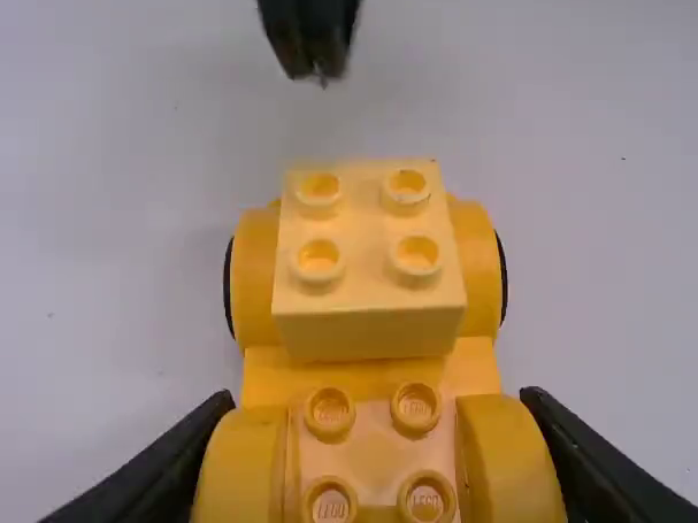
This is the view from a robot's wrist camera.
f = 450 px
From the jaws, how far left or right is the yellow block seen at (369,286)?
Answer: Left by 0.002 metres.
Tell me whether the yellow block seen at (369,286) is above or below the gripper axis in the wrist view, and how far.
Answer: Up by 0.034 metres.
